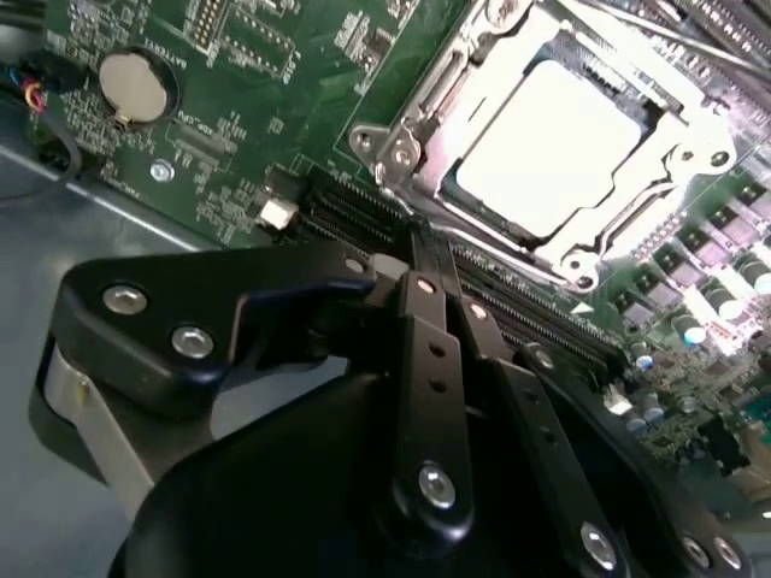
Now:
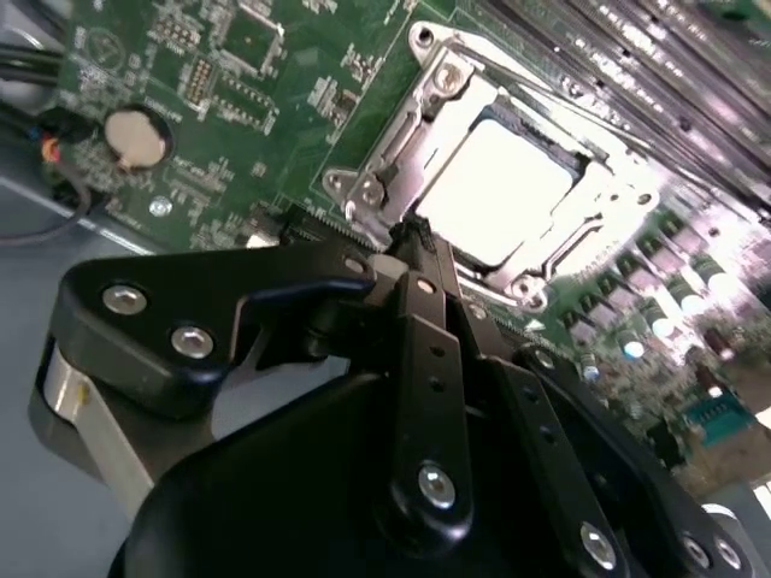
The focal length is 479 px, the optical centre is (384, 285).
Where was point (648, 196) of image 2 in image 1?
[725, 156]
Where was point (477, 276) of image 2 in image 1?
[522, 250]
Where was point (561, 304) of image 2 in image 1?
[614, 283]
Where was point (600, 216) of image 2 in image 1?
[668, 179]
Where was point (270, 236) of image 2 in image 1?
[288, 204]
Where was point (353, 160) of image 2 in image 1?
[385, 114]
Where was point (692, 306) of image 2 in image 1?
[766, 286]
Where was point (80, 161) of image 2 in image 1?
[70, 118]
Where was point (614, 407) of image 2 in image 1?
[664, 400]
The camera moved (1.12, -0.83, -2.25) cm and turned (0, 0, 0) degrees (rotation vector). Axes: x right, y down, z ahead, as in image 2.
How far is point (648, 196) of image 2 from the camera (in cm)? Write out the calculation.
Match in image 1: (725, 156)
Lens distortion: small
Corrected for the turn = (725, 156) rotated by (0, 0, 0) degrees = (725, 156)
Shift in x = 725 - 648 = 77 px
Pixels from centre = 725 - 384 = 341 px
Depth = (focal length × move right - pixels from centre × move ahead) / shift = (479 × 1.12 - 341 × (-2.25)) / 77 = (536.48 - (-767.25)) / 77 = 1303.73 / 77 = 16.9 cm
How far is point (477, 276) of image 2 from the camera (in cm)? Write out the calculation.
Match in image 1: (522, 250)
Lens distortion: small
Corrected for the turn = (522, 250) rotated by (0, 0, 0) degrees = (522, 250)
Shift in x = 522 - 477 = 45 px
Pixels from centre = 522 - 384 = 138 px
Depth = (focal length × move right - pixels from centre × move ahead) / shift = (479 × 1.12 - 138 × (-2.25)) / 45 = (536.48 - (-310.5)) / 45 = 846.98 / 45 = 18.8 cm
